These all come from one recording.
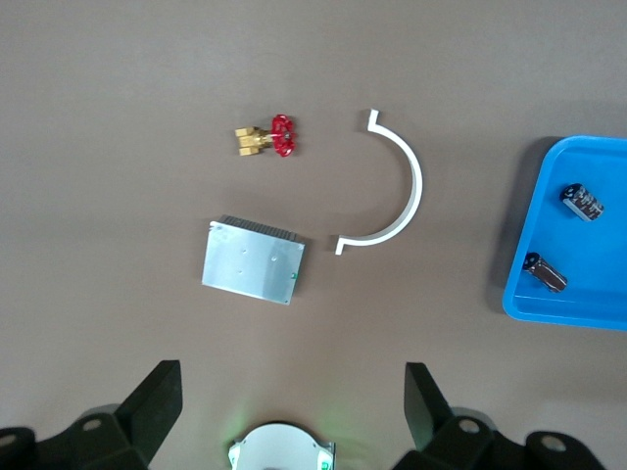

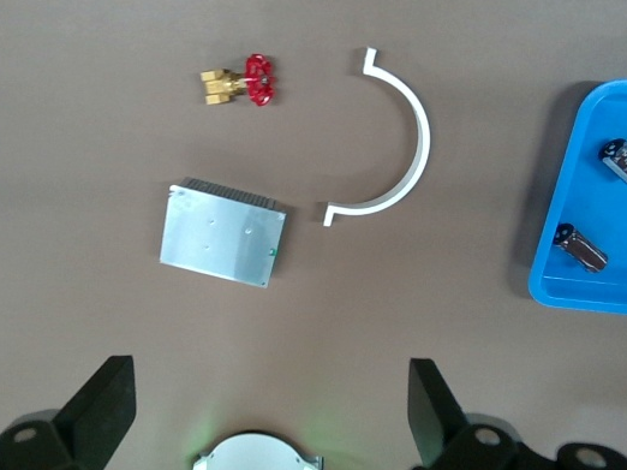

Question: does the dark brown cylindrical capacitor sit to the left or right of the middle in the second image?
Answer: right

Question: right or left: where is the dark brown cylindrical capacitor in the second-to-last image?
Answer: right

